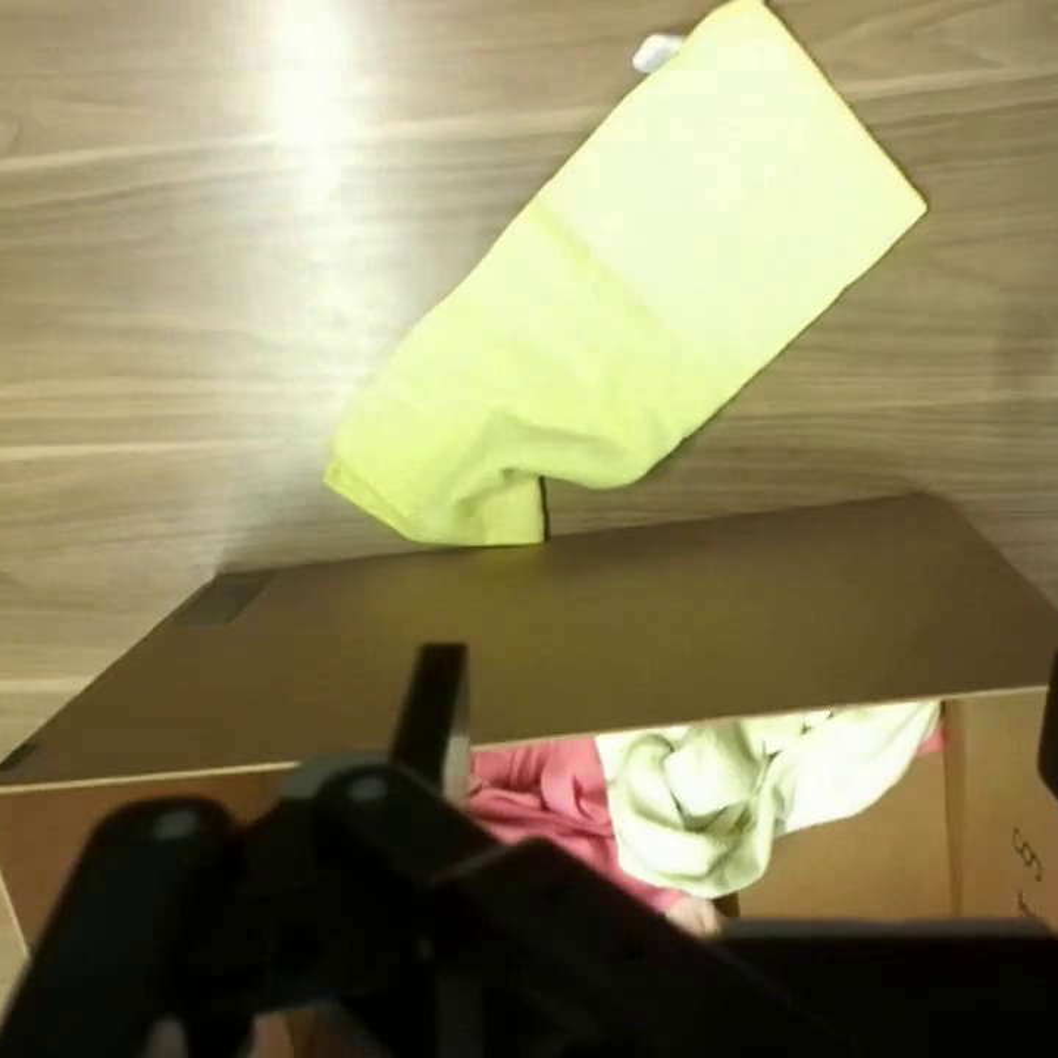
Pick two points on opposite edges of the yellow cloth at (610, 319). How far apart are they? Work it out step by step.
True size ≈ 35.6 cm
Opposite edges: (398, 531), (836, 94)
Size in pixels = √((836 − 398)² + (531 − 94)²) = 619 px
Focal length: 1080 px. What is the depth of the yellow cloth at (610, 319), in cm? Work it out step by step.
Depth = focal length × true size / size in pixels = 1080 × 35.6 / 619 = 62.1 cm
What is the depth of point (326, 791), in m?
0.116
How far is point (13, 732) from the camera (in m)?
0.760
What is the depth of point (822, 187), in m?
0.584
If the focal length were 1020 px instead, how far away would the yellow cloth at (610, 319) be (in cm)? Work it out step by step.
Depth = focal length × true size / size in pixels = 1020 × 35.6 / 619 = 58.7 cm
